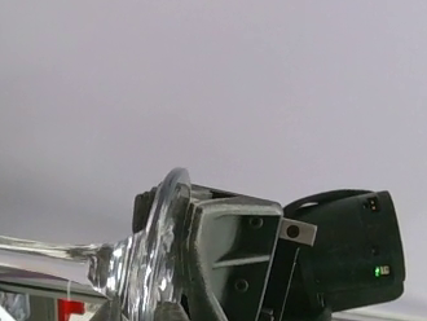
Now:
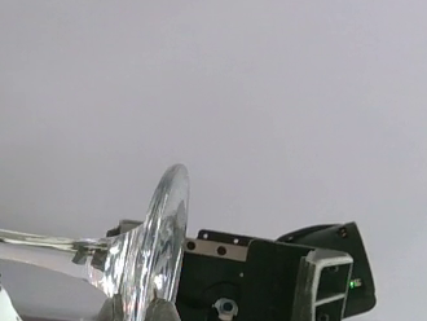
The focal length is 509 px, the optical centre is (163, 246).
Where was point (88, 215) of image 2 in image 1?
[76, 163]
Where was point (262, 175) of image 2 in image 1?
[271, 123]
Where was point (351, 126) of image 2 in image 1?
[379, 68]
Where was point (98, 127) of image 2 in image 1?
[85, 64]
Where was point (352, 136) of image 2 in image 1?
[379, 80]
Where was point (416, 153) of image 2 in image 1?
out of view
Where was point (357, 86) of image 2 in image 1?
[390, 19]
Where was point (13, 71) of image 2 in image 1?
out of view
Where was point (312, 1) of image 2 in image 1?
out of view
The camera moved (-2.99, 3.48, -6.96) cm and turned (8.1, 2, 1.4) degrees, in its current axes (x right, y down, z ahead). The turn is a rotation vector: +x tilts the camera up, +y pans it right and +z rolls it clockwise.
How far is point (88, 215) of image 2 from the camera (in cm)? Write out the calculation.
Match in image 1: (76, 163)
Lens distortion: small
With the camera's turn undone = (76, 163) rotated by (-8.1, -2, -1.4) degrees = (58, 238)
Disparity in x = 58 - 88 = -30 px
Pixels from centre = 58 - 163 = -105 px
Depth = (focal length * move right - pixels from centre * move ahead) / disparity = (509 * (-2.99) - (-105) * (-6.96)) / (-30) = (-1521.91 - 730.8) / (-30) = -2252.71 / (-30) = 75.1 cm
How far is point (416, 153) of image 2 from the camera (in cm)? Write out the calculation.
Match in image 1: out of view, so can't triangulate
Depth ~ 65.4 cm
